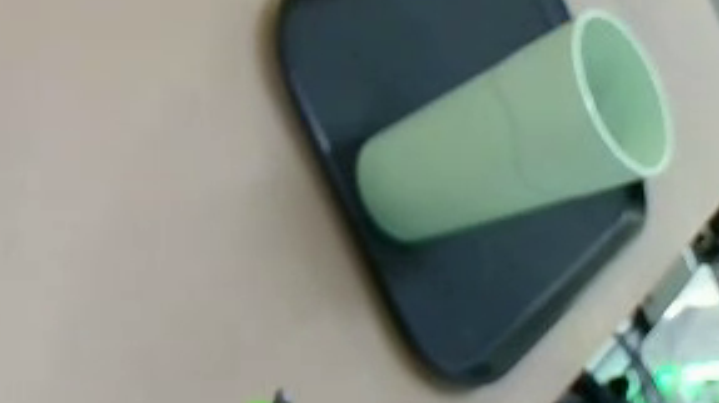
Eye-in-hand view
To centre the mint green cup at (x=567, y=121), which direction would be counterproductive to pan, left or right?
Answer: Left
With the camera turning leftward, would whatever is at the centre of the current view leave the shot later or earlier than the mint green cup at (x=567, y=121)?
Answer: Later
